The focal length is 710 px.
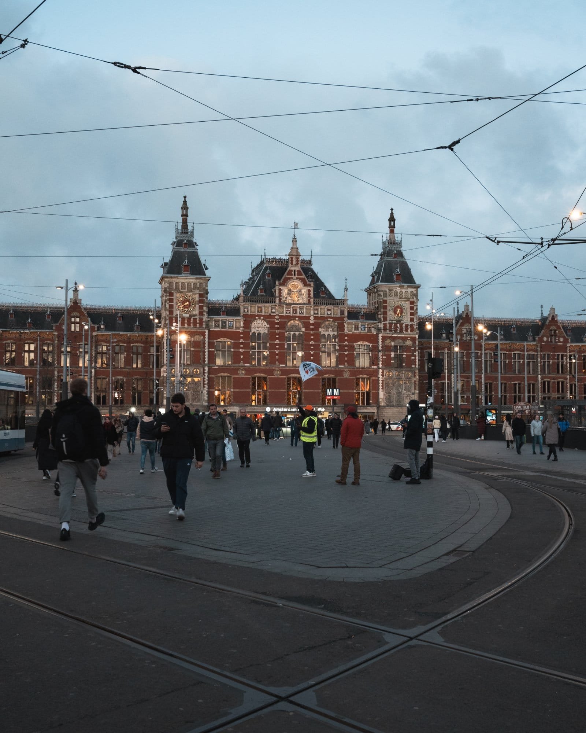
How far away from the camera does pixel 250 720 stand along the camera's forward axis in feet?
11.0

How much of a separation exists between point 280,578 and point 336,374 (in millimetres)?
61668

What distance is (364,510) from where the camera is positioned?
10.3 metres

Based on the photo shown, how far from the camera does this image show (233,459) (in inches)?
878

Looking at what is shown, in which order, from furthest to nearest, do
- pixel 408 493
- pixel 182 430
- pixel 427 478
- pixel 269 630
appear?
1. pixel 427 478
2. pixel 408 493
3. pixel 182 430
4. pixel 269 630

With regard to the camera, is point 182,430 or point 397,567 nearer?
point 397,567

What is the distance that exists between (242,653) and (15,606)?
195 centimetres

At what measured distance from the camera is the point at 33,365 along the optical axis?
222 feet

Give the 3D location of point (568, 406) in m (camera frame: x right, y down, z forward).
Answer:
(13.02, 1.91, 33.72)

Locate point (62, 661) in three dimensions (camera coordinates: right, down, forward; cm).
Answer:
(-132, 169, 411)

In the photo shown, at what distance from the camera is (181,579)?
19.7 ft

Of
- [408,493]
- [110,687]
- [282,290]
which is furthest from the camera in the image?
[282,290]

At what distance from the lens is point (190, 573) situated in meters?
6.25

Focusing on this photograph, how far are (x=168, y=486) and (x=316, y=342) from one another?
5827cm

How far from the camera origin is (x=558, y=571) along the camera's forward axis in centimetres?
649

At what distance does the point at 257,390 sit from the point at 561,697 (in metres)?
62.7

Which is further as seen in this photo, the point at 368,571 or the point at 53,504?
the point at 53,504

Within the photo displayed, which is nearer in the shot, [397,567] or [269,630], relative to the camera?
[269,630]

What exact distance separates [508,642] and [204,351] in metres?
60.9

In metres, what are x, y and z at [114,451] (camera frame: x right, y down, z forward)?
(-5.45, 2.59, 21.83)

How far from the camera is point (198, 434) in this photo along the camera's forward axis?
9.34 meters

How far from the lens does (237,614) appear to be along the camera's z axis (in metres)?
5.01

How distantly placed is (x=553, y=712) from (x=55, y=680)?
256 centimetres
